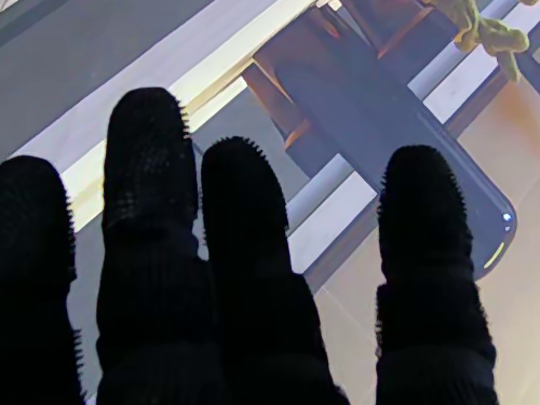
greater camera distance (the spot at (70, 108), the spot at (254, 217)): The spot at (70, 108).
the spot at (392, 51) camera distance: 488 millimetres.
closest between the spot at (28, 125) and the spot at (510, 42): The spot at (28, 125).
the spot at (326, 345) depth estimate: 438 millimetres.
range to the spot at (108, 16): 435 millimetres.
Euclidean the spot at (108, 16)–the spot at (70, 108): 77 millimetres.
line length the spot at (392, 51) to the spot at (510, 42): 123 millimetres.
